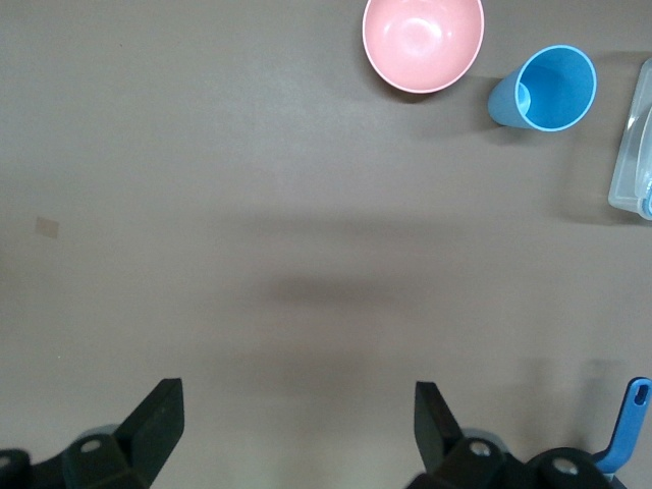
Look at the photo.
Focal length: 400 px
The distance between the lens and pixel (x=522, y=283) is 55.5 cm.
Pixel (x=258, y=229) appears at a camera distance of 53.5 cm.
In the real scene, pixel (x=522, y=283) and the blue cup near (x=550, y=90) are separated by 25.6 cm, point to point.
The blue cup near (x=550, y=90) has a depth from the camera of 45.9 cm.
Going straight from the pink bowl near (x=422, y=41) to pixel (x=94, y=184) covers 45.9 cm.
